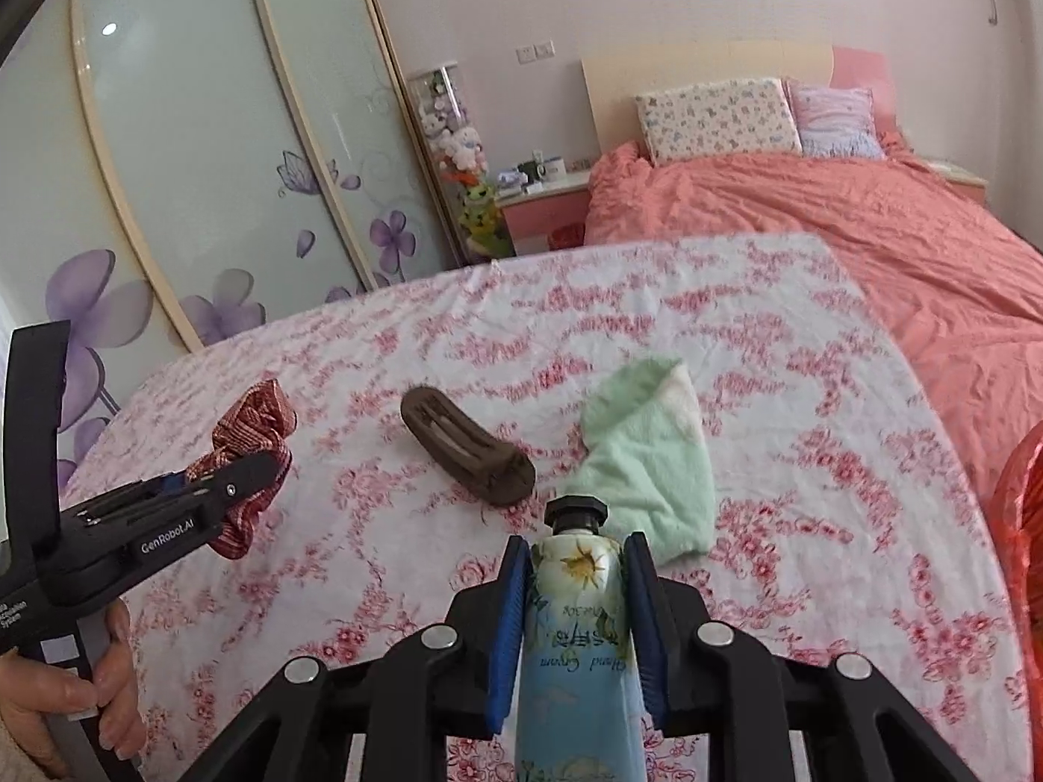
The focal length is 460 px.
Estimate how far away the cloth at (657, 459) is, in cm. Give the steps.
Physical size ≈ 6.0 cm
Edges: (572, 476), (707, 450)
Apparent size = √((707 - 572)² + (476 - 450)²) = 137 px
Distance from the camera = focal length × physical size / apparent size = 460 × 6.0 / 137 = 20.1 cm
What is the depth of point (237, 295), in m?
0.98
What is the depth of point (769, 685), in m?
0.06
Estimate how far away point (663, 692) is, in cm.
6.6
